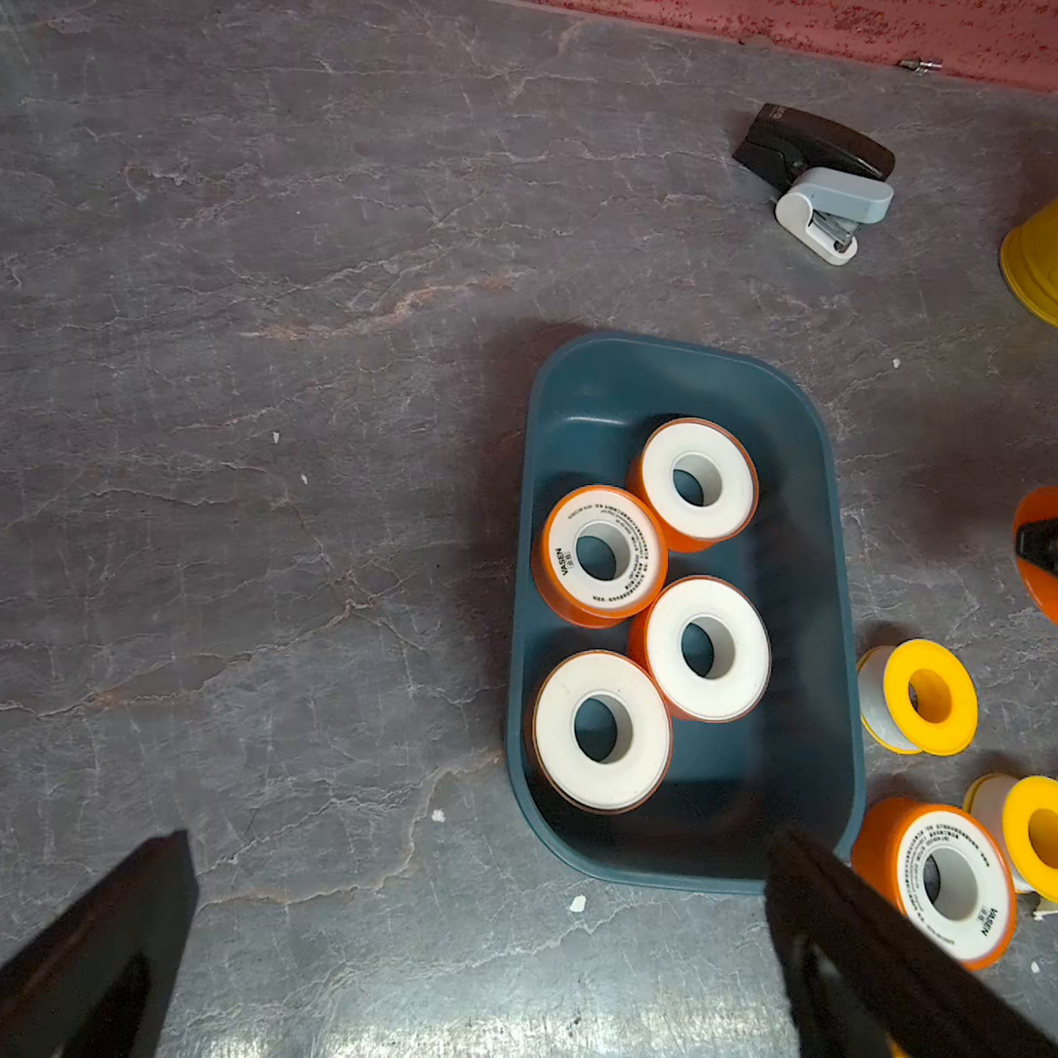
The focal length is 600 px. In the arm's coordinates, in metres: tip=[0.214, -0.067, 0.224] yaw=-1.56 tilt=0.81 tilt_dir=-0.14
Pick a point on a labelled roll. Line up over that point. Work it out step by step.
Labelled roll: at (713, 696)
Where the gripper would land: (411, 780)
Error right in the image ≈ 0.151 m
Error up in the image ≈ 0.036 m
Image right, in the arm's axes = (cos(yaw), sin(yaw)) = (cos(-1.56), sin(-1.56)) = (0.011, -1.000)
Image up, in the arm's axes = (-sin(yaw), cos(yaw)) = (1.000, 0.011)
Move = error right × image right + error up × image up = 0.151 × (0.011, -1.000) + 0.036 × (1.000, 0.011) = (0.038, -0.151) m
Target = tip + move = (0.214, -0.067) + (0.038, -0.151) = (0.252, -0.218) m
Length of the move = √(0.038² + (-0.151)²) = 0.156 m
Lined up before moving (within 0.02 m)? 0.156 ≥ 0.02, so no
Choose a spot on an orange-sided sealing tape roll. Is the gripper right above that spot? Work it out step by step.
Orange-sided sealing tape roll: at (913, 839)
Where the gripper would land: (411, 780)
Error right in the image ≈ 0.256 m
Error up in the image ≈ -0.030 m
Image right, in the arm's axes = (cos(yaw), sin(yaw)) = (cos(-1.56), sin(-1.56)) = (0.011, -1.000)
Image up, in the arm's axes = (-sin(yaw), cos(yaw)) = (1.000, 0.011)
Move = error right × image right + error up × image up = 0.256 × (0.011, -1.000) + (-0.030) × (1.000, 0.011) = (-0.027, -0.256) m
Target = tip + move = (0.214, -0.067) + (-0.027, -0.256) = (0.187, -0.323) m
Length of the move = √((-0.027)² + (-0.256)²) = 0.257 m
Lined up (within 0.02 m)? 0.257 ≥ 0.02, so no
